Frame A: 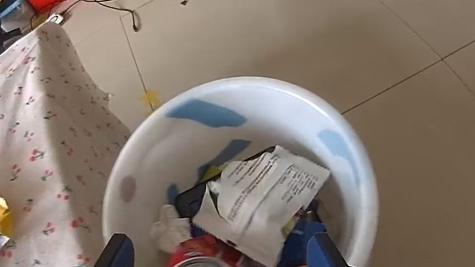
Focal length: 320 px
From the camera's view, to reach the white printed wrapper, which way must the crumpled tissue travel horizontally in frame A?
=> Right.
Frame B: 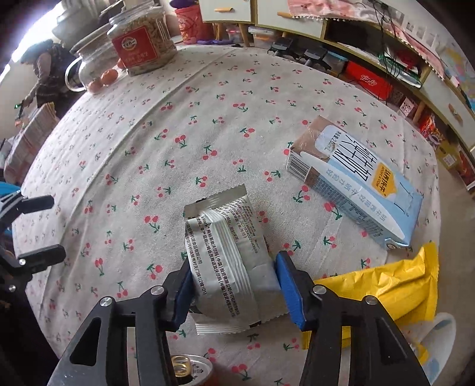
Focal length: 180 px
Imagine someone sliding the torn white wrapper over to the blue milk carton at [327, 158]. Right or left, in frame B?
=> Right.
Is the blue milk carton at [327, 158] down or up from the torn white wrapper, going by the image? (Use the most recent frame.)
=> Up.
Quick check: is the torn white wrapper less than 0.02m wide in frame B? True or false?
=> False.
